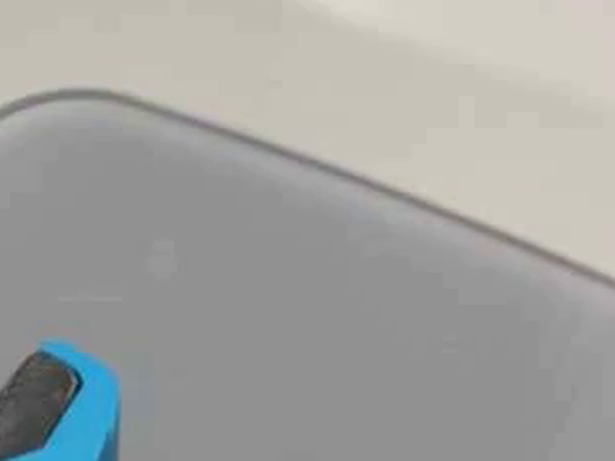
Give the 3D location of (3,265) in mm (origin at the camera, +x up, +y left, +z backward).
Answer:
(-10, 87, -250)

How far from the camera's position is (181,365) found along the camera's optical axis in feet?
0.815

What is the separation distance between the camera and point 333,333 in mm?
252

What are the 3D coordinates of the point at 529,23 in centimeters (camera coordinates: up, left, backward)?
(19.7, -21.0, -92.2)

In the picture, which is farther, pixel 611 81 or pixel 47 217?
pixel 611 81

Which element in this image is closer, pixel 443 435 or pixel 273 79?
pixel 443 435

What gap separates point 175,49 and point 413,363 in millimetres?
733

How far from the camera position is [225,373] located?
0.249 m

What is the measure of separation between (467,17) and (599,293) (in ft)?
2.317

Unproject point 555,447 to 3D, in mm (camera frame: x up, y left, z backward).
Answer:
(-58, -66, -249)

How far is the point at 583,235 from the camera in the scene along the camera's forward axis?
887mm

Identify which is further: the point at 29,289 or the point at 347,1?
the point at 347,1

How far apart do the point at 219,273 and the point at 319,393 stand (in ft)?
0.142

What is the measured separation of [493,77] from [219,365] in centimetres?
71.8

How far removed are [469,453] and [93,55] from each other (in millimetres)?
796

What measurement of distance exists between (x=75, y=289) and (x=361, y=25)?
714 millimetres

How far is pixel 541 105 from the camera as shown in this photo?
2.983ft

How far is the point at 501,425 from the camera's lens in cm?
25.0

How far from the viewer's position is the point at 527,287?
0.837 ft

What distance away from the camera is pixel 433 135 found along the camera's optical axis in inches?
35.48

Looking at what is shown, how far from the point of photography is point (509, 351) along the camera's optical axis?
25.3cm
